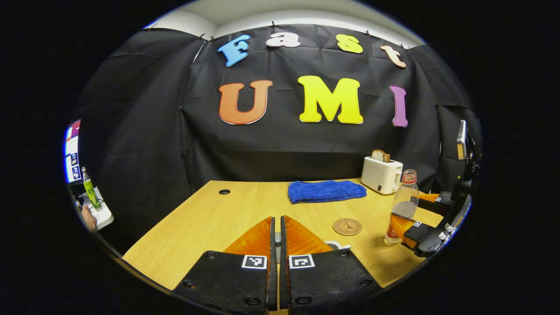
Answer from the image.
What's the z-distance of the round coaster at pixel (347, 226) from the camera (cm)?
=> Approximately 31.4cm
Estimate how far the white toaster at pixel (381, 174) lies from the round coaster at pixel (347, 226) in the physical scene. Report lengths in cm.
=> Approximately 32.1cm
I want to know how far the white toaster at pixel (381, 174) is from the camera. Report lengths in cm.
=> Approximately 46.9cm
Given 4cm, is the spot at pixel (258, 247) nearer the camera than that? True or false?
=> False
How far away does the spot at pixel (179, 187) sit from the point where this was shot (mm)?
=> Approximately 630mm
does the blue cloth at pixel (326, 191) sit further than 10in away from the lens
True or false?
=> True
